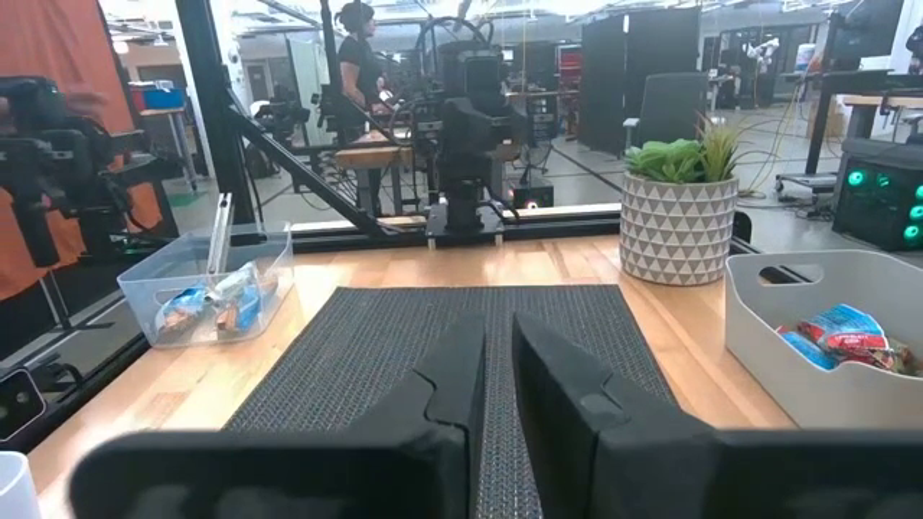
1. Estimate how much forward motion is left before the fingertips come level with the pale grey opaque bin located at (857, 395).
0.133 meters
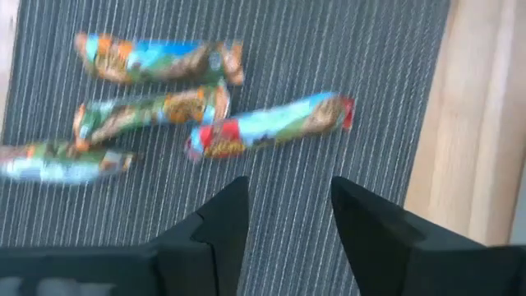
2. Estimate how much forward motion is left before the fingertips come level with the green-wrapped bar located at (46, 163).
0.105 meters
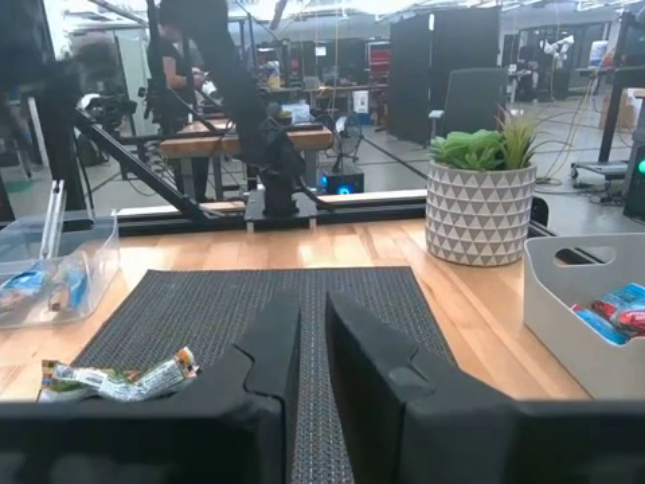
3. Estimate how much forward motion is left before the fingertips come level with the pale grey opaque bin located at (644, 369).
0.135 meters
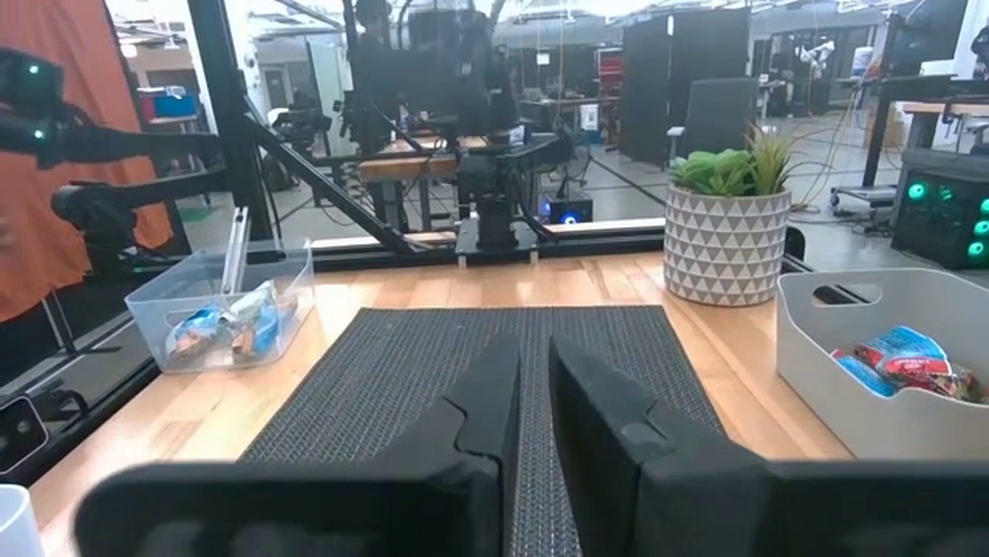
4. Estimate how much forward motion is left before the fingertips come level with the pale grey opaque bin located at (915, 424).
0.135 meters
